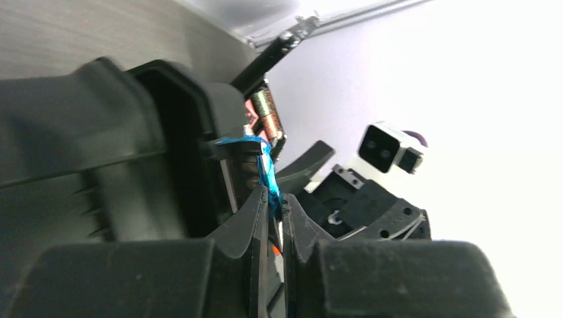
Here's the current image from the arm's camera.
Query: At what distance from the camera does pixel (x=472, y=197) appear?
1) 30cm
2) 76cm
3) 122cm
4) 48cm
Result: 2
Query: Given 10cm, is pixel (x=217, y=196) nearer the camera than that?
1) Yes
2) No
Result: 2
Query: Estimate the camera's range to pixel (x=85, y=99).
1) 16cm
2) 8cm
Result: 1
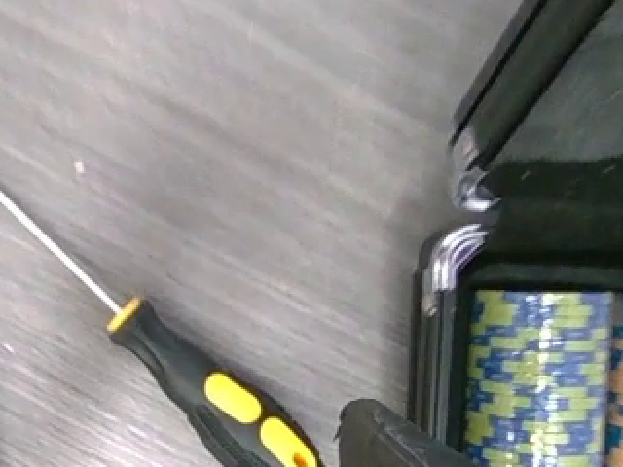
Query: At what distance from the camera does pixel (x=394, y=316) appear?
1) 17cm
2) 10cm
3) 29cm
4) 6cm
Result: 3
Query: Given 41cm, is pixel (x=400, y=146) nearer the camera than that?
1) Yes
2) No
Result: 1
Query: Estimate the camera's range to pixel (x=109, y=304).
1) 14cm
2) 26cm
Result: 2
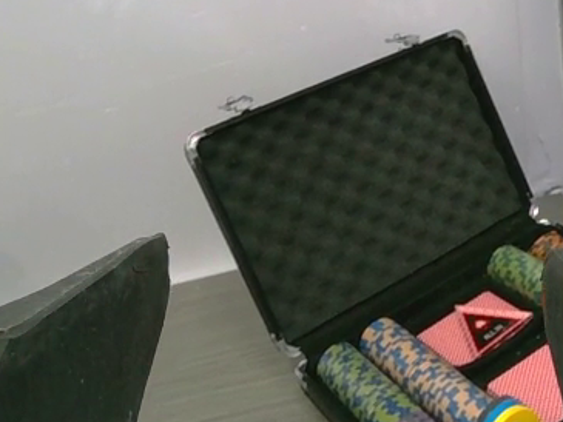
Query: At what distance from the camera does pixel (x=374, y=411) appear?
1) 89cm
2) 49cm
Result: 2
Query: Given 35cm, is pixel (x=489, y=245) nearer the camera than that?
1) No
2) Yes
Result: 1
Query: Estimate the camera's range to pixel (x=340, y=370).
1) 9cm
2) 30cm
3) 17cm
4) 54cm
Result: 4
